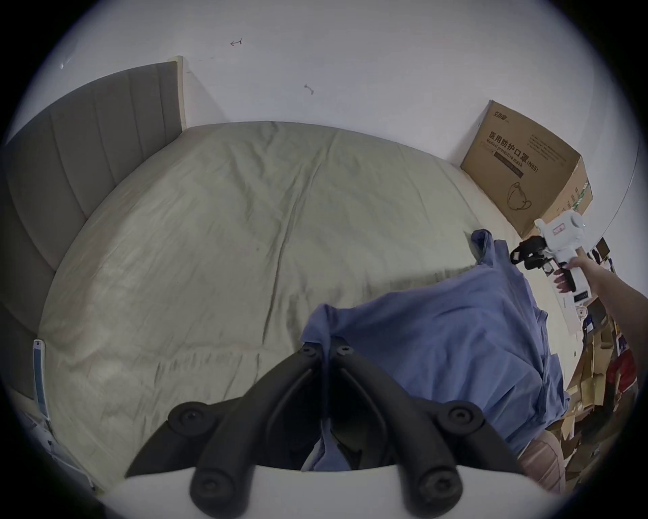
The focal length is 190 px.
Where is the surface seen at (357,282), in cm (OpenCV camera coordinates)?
(4.4, 2.9, 24.8)

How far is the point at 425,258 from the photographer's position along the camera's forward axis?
302mm

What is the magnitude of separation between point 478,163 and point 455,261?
2.968 feet

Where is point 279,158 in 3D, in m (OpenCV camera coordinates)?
(-0.112, -0.255, 0.432)

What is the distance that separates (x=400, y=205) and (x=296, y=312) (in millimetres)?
323

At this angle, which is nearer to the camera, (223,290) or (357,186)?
(223,290)

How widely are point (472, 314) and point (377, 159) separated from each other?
521 mm

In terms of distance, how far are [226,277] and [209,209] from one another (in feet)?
0.487

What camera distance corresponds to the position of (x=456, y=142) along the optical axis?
2.524ft

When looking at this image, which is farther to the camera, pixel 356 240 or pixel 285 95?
pixel 285 95

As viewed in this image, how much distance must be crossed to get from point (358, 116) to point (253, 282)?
2.847 ft

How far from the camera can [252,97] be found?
59.2 centimetres

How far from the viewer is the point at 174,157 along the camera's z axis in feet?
1.325

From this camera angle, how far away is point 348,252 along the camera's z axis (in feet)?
0.909

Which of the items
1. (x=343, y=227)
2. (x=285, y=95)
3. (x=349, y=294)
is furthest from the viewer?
(x=285, y=95)

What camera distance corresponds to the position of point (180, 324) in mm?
171

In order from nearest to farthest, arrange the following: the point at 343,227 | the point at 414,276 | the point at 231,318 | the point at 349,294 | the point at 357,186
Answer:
the point at 231,318, the point at 349,294, the point at 414,276, the point at 343,227, the point at 357,186

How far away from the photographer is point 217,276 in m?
0.217

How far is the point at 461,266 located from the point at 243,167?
20.16 inches

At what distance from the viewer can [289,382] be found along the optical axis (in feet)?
0.217

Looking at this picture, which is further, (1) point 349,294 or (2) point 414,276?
(2) point 414,276

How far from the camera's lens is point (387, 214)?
1.172 ft

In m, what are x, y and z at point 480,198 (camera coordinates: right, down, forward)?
(0.662, -0.264, 0.612)
